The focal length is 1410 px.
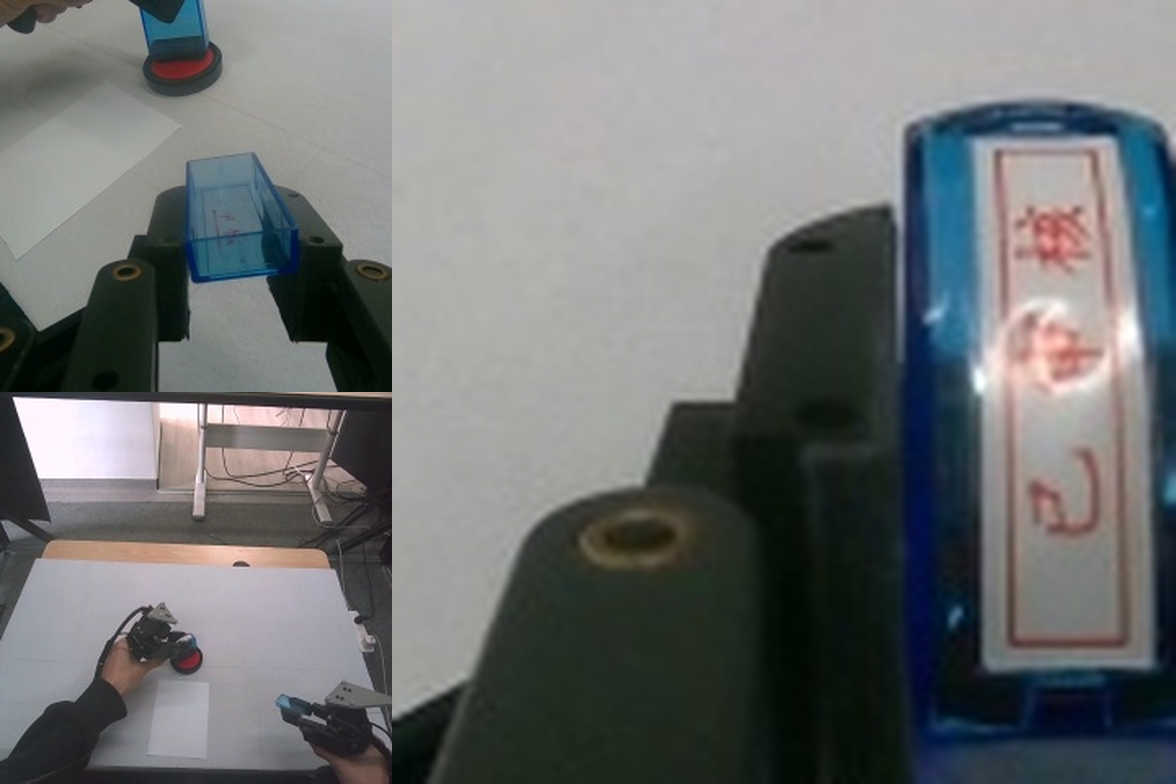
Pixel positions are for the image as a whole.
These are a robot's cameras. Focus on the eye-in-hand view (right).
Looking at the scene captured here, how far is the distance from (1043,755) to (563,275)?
94mm

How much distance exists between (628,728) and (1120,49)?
148 millimetres

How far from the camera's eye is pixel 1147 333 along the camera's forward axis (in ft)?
0.32

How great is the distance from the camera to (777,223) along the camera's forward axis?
17.5cm

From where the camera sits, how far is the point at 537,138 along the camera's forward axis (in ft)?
0.59

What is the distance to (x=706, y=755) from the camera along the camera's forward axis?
6.4cm

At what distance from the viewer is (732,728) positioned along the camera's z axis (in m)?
0.07

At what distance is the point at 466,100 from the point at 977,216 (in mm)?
100

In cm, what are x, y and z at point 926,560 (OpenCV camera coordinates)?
(1.0, 1.2, 9.7)

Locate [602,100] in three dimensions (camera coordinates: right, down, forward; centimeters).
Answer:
(-2.2, -3.7, 18.4)

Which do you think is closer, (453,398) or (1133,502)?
(1133,502)

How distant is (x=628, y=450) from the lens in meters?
0.16

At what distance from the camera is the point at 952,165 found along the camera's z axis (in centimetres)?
10.5

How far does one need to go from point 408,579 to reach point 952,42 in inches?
3.85

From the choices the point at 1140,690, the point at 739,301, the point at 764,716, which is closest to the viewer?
the point at 764,716

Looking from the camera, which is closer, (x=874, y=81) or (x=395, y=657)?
(x=395, y=657)

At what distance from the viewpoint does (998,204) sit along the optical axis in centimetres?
10.3
